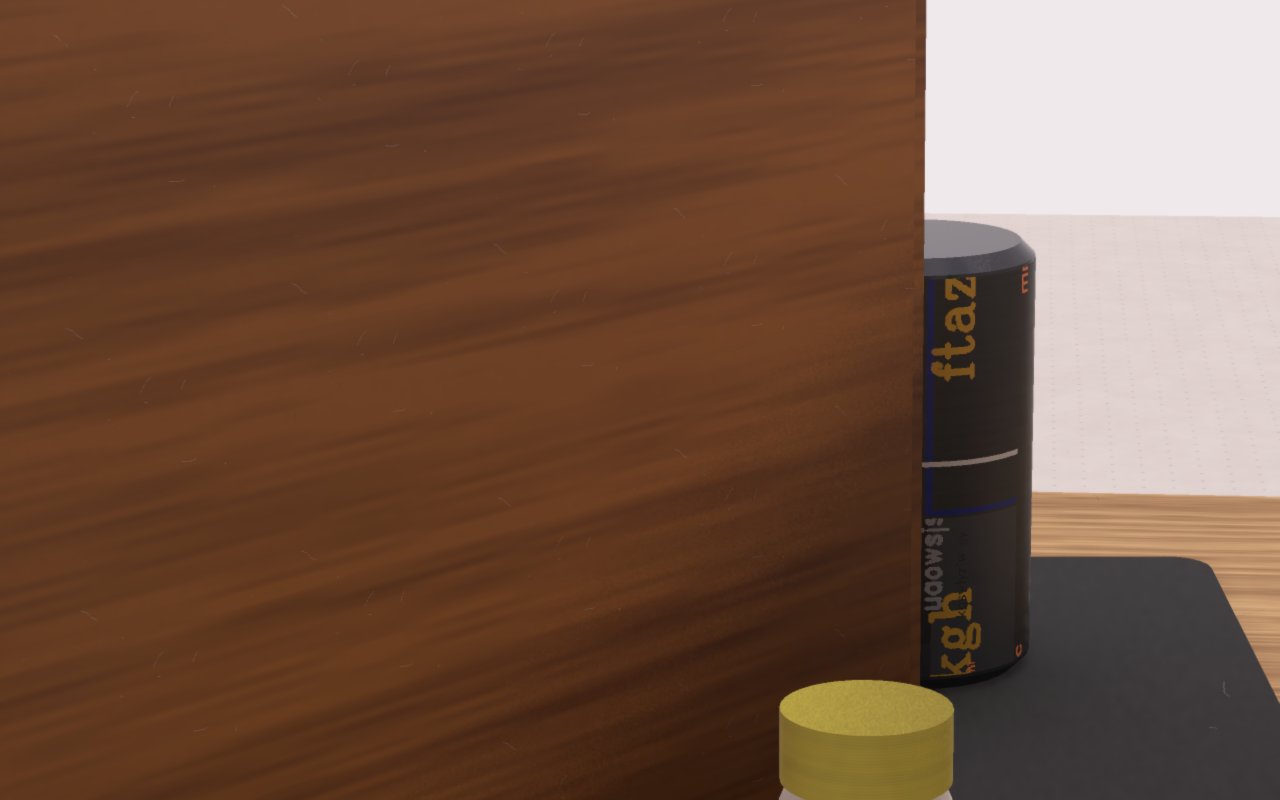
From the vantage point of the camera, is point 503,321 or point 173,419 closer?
point 173,419

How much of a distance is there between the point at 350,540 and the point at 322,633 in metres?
0.020

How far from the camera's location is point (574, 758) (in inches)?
29.94

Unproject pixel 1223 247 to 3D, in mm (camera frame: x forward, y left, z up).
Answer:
(5136, -888, 232)

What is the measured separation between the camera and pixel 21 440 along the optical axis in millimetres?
635

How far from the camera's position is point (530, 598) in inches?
29.21

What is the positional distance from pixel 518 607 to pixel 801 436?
9.6 centimetres

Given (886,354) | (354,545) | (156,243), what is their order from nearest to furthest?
(156,243) < (354,545) < (886,354)

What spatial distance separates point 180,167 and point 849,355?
212 mm

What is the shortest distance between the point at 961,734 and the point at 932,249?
0.434ft

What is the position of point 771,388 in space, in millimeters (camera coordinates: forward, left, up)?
(790, -31, 3)

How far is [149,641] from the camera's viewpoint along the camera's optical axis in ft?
2.183

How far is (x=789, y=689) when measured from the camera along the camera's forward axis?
0.812 m

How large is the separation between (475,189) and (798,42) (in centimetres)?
10.5

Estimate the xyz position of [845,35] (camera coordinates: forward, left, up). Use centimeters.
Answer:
(78.9, -4.8, 8.5)

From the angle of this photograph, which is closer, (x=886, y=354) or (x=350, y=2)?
(x=350, y=2)

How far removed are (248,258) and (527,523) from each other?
0.103m

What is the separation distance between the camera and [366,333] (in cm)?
69.4

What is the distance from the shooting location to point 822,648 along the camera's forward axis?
819 millimetres

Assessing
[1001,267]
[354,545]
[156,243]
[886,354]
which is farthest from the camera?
[1001,267]

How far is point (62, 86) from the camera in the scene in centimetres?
62.9

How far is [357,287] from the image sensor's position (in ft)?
2.266
